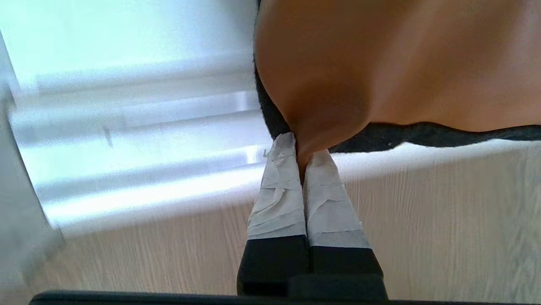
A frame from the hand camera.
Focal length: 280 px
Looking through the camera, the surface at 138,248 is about 11in away.
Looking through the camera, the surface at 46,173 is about 7in away.
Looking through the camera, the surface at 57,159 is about 7in away.
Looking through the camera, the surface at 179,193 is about 8in away.
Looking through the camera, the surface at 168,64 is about 7in away.
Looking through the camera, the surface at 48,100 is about 7in away.
